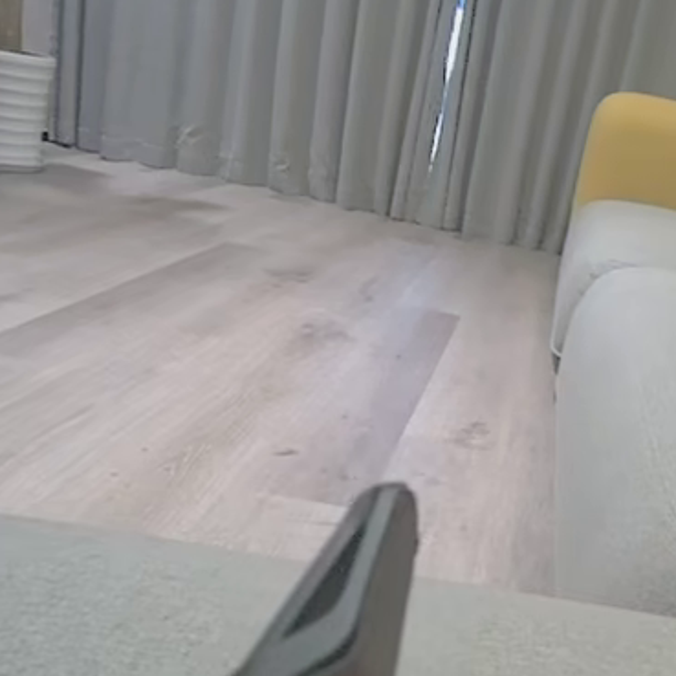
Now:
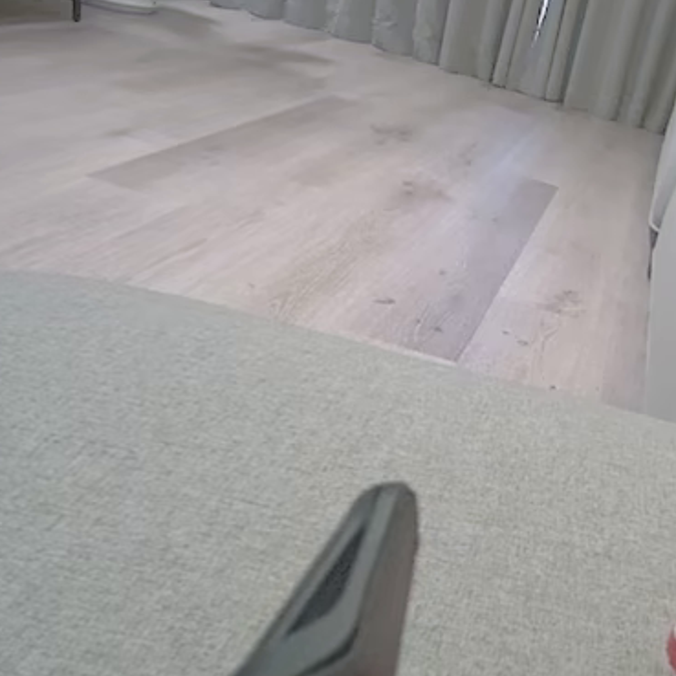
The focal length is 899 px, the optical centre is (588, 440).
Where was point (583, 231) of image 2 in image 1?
[488, 359]
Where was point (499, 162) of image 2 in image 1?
[400, 296]
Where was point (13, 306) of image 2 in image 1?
out of view
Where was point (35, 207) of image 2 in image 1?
out of view
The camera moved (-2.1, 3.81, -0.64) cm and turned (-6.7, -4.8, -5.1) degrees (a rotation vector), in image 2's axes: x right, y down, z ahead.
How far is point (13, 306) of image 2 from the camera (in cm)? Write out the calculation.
Match in image 1: out of view, so can't triangulate
Depth ≈ 37.2 cm
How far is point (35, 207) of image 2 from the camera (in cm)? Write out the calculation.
Match in image 1: out of view, so can't triangulate
Depth ≈ 133.8 cm
